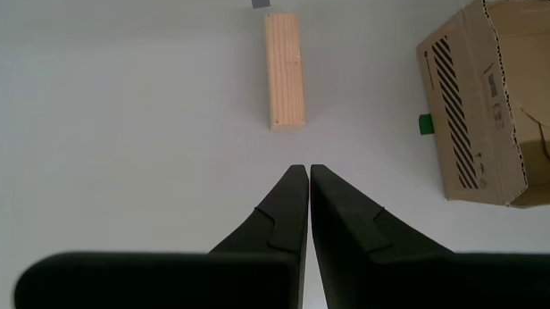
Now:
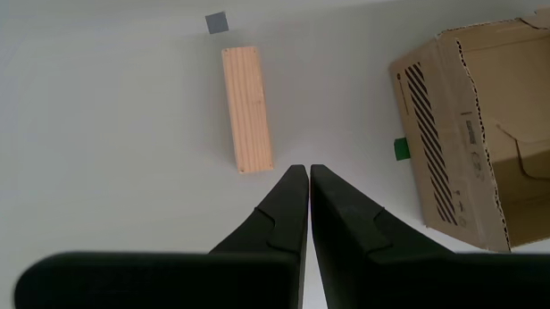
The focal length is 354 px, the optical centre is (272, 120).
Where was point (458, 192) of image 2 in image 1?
[479, 154]
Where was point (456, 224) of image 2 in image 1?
[477, 188]
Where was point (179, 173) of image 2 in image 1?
[217, 130]
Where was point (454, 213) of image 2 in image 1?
[476, 177]
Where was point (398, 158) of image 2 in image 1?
[422, 133]
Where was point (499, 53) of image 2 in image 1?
[525, 41]
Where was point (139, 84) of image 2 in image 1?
[187, 48]
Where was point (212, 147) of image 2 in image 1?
[248, 109]
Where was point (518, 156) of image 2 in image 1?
[541, 139]
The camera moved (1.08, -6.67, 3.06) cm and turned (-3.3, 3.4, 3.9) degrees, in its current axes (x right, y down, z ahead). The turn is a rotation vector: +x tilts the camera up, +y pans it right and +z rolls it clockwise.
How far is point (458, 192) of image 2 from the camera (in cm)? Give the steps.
Same point in image 1: (479, 154)
Lens distortion: small
Without the rotation = (479, 154) rotated by (3.3, -3.4, -3.9) degrees = (452, 120)
Disparity in y = 120 - 192 = -72 px
Pixels from centre = 120 - 120 = 0 px
Depth = (focal length * move down - pixels from centre * move ahead) / disparity = (354 * (-6.67) - 0 * 3.06) / (-72) = (-2361.18 - 0) / (-72) = -2361.18 / (-72) = 32.8 cm
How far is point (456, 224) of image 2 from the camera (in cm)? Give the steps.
Same point in image 1: (477, 188)
Lens distortion: small
Without the rotation = (477, 188) rotated by (3.3, -3.4, -3.9) degrees = (452, 152)
Disparity in y = 152 - 224 = -72 px
Pixels from centre = 152 - 120 = 32 px
Depth = (focal length * move down - pixels from centre * move ahead) / disparity = (354 * (-6.67) - 32 * 3.06) / (-72) = (-2361.18 - 97.92) / (-72) = -2459.1 / (-72) = 34.2 cm
